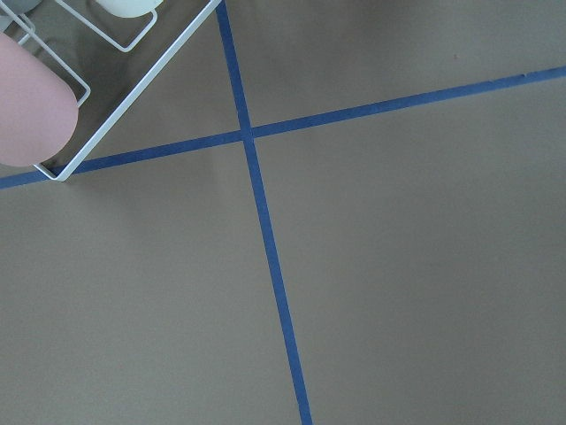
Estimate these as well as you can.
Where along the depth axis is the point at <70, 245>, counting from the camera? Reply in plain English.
The point at <70, 245> appears at a camera distance of 367 mm.

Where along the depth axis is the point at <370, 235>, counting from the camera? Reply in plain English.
The point at <370, 235> appears at a camera distance of 378 mm.

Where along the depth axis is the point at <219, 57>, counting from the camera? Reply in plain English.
The point at <219, 57> appears at a camera distance of 371 mm.

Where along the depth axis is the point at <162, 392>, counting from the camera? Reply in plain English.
The point at <162, 392> appears at a camera distance of 371 mm.

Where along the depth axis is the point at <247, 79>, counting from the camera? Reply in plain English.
The point at <247, 79> appears at a camera distance of 373 mm.

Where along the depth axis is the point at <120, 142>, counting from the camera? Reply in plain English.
The point at <120, 142> appears at a camera distance of 369 mm.

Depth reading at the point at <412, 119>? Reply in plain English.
The scene depth at the point at <412, 119> is 379 mm.

